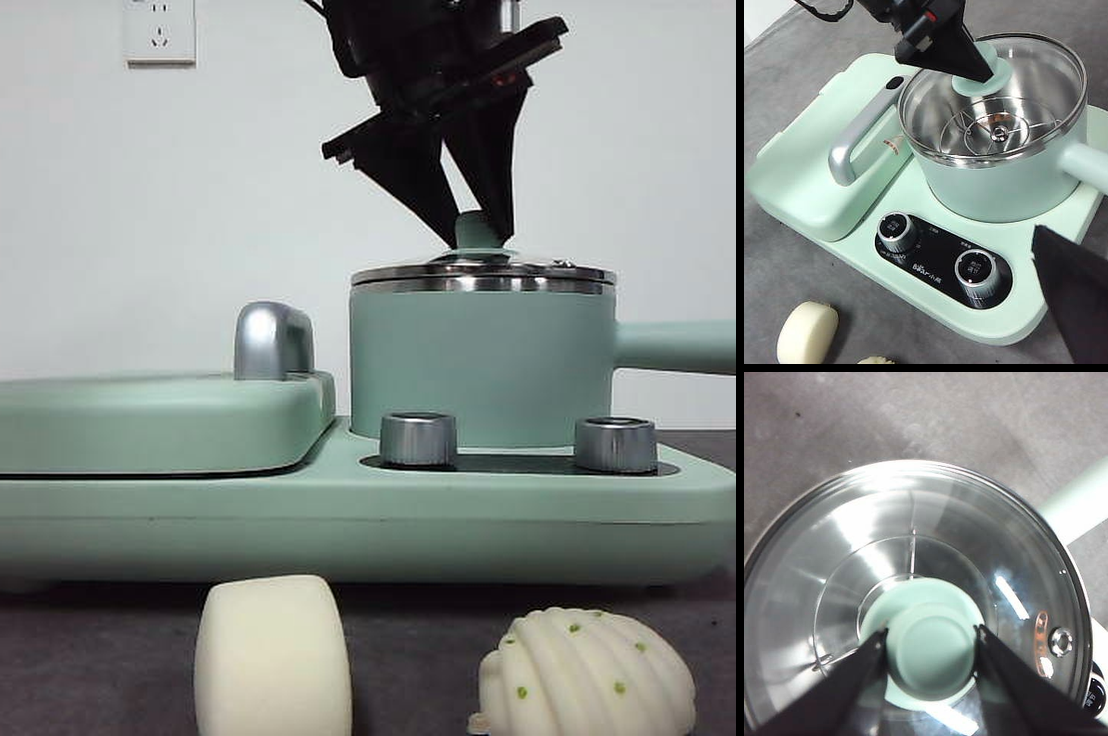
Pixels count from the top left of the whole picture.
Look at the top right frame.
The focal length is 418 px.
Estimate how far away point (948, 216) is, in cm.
39.5
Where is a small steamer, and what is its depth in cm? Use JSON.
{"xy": [990, 174], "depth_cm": 32.5}
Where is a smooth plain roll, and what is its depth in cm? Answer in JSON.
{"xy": [806, 332], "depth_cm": 38.2}
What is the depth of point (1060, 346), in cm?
33.9
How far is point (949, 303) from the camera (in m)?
0.338
